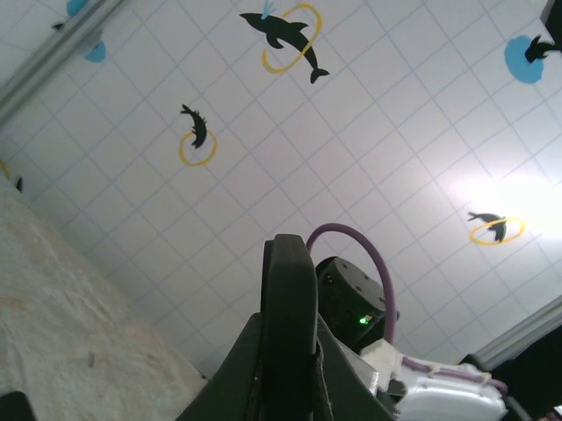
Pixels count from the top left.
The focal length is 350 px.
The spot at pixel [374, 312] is 40.1cm above the work surface.
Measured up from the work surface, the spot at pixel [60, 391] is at 0.0cm.
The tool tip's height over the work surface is 39.5cm.
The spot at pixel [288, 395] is 39.3cm above the work surface.
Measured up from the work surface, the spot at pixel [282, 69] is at 51.1cm.
